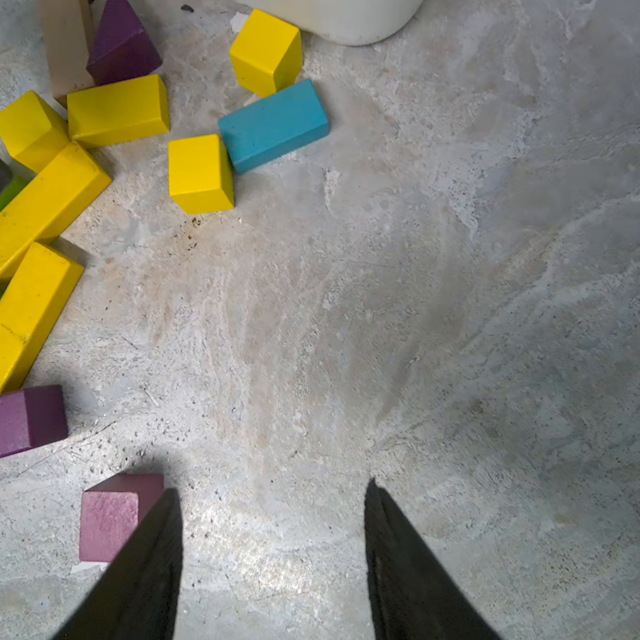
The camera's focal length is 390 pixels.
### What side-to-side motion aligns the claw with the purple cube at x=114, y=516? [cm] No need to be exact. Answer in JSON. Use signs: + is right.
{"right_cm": -7}

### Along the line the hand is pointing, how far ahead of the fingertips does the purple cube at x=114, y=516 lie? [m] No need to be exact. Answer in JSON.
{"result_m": 0.06}

